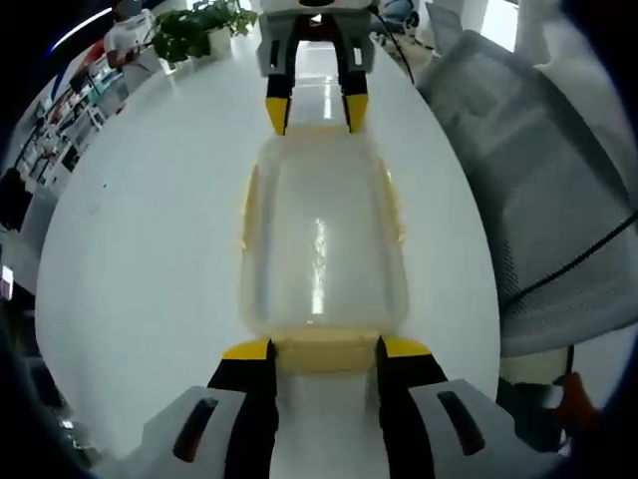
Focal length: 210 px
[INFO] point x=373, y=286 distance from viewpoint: 158 mm
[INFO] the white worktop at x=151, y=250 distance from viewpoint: 173 mm
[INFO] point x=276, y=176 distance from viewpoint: 185 mm
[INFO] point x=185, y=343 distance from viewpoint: 139 mm
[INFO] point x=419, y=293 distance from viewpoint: 155 mm
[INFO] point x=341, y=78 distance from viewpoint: 146 mm
